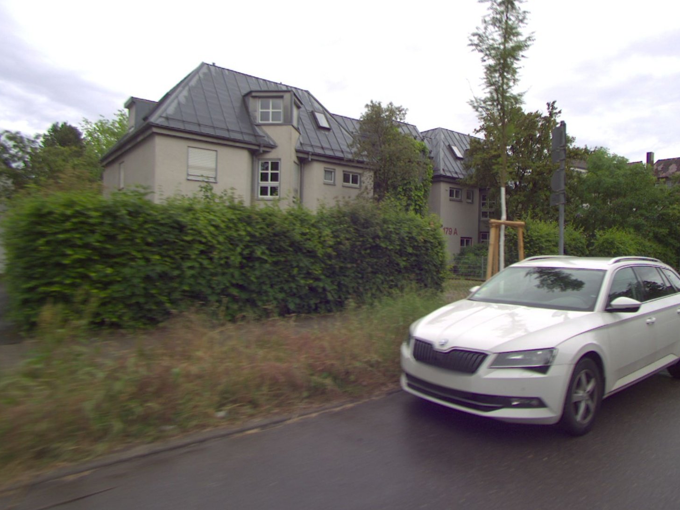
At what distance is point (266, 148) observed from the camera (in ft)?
66.9

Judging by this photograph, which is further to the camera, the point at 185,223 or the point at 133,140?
the point at 133,140

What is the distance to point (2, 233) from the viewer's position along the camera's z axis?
7441 mm

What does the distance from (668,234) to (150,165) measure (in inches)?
928

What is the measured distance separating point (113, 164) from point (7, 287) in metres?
18.3

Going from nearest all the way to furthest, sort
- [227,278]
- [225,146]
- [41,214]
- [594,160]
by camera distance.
[41,214] → [227,278] → [225,146] → [594,160]

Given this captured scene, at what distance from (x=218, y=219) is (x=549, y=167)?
19.0 meters

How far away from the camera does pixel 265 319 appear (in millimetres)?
8859

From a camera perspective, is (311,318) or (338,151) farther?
(338,151)

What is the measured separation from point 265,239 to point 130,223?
2326mm

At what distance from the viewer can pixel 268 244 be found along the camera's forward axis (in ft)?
29.2

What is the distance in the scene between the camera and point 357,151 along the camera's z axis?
19.9 m

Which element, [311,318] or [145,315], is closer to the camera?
[145,315]

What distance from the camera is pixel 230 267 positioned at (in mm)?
8308

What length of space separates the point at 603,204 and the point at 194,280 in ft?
69.3

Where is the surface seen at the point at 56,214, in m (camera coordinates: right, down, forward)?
(-4.12, -0.57, 7.06)

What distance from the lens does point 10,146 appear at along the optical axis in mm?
19708

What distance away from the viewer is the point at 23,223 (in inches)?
279

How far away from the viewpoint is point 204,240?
809 centimetres

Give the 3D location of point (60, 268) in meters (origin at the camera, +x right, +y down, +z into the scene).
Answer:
(-4.05, 0.18, 7.05)

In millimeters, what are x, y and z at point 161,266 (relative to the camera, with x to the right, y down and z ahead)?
(-2831, 174, 7606)

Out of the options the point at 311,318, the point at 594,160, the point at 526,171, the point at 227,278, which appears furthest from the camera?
the point at 526,171

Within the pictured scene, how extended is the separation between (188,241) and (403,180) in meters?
17.7
